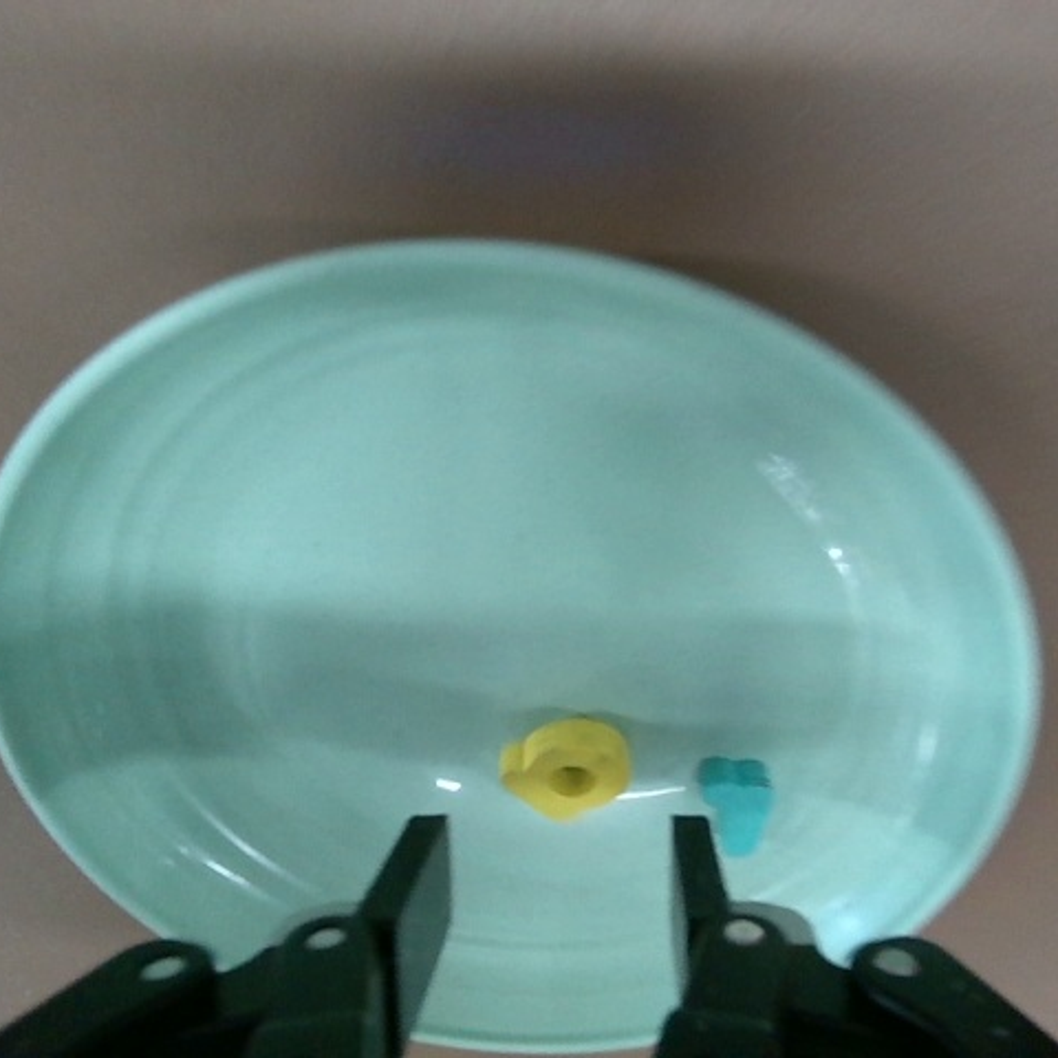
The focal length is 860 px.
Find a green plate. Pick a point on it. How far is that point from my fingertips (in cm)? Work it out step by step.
Where the fingertips would meet: pixel (557, 861), depth ≈ 16.4 cm
Green plate: pixel (232, 505), depth ≈ 15.8 cm
Forward = object depth − fingertip depth = 15.8 − 16.4 = -0.6 cm
Right of the fingertips ≈ -6.0 cm
Down from the fingertips ≈ -6.8 cm
Total distance = √(forward² + right² + down²) = √((-0.6)² + (-6.0)² + (-6.8)²) = 9.1 cm
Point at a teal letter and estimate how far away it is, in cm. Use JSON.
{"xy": [735, 801], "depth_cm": 18.8}
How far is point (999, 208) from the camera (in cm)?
13.6
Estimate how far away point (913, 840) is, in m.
0.18
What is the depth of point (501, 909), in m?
0.22
